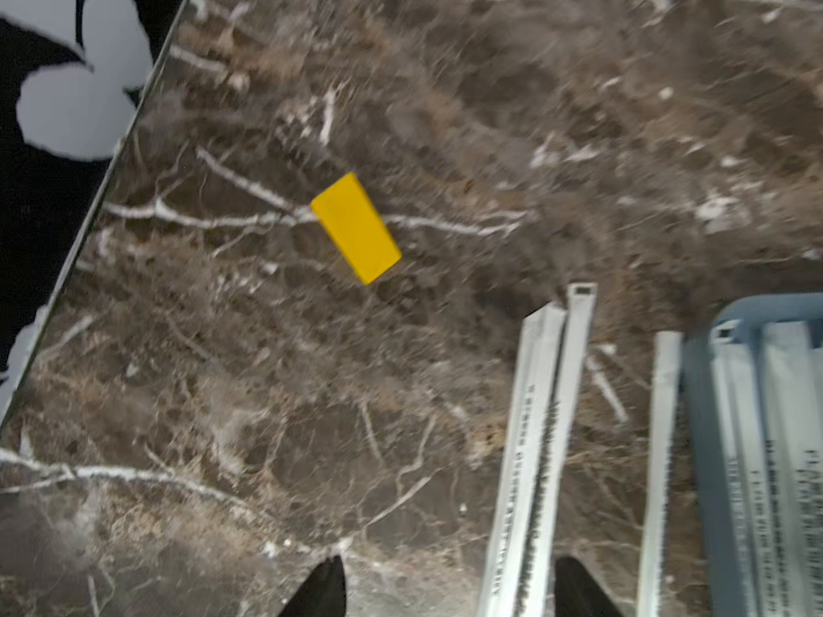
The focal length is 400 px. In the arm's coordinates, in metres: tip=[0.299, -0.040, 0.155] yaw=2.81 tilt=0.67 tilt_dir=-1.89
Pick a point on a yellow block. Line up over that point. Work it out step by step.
Yellow block: at (349, 217)
Spot straight below the gripper: (444, 491)
Gap right in the image ≈ -0.055 m
Gap up in the image ≈ 0.147 m
Image right, in the arm's axes = (cos(yaw), sin(yaw)) = (cos(2.81), sin(2.81)) = (-0.946, 0.326)
Image up, in the arm's axes = (-sin(yaw), cos(yaw)) = (-0.326, -0.946)
Move = gap right · image right + gap up · image up = -0.055 · (-0.946, 0.326) + 0.147 · (-0.326, -0.946) = (0.004, -0.157) m
Goal = tip + move = (0.299, -0.040) + (0.004, -0.157) = (0.303, -0.197) m
Distance to move = √(0.004² + (-0.157)²) = 0.157 m
Lined up already (within 0.02 m)? 0.157 ≥ 0.02, so no
